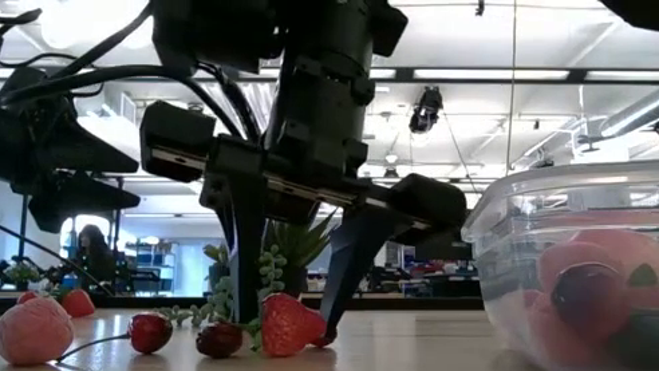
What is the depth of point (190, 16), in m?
0.251
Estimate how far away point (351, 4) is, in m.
0.266
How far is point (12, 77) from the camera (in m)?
0.331
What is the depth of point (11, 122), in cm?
32.1
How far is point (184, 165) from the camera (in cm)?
25.7
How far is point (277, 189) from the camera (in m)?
0.300
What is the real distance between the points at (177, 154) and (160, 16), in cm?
8.6
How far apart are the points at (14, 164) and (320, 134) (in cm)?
30.4
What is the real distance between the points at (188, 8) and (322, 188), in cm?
12.7
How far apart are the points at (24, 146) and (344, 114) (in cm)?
26.6
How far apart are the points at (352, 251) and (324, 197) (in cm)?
4.3
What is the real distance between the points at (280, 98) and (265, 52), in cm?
4.5
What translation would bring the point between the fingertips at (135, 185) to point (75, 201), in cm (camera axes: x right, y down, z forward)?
-6.3, 1.5, 0.5
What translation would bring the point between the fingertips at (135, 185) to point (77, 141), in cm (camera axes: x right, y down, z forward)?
-3.1, -3.3, -4.7
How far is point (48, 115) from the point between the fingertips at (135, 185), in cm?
9.4
